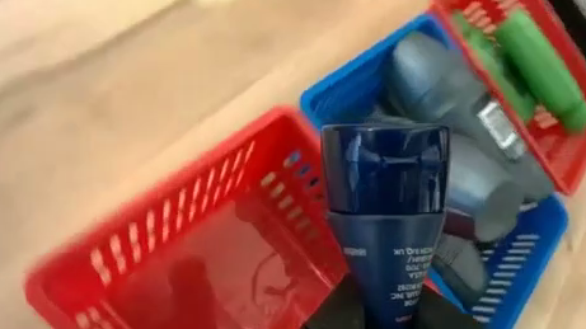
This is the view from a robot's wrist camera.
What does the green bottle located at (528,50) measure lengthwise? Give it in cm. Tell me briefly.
Around 10.0cm long.

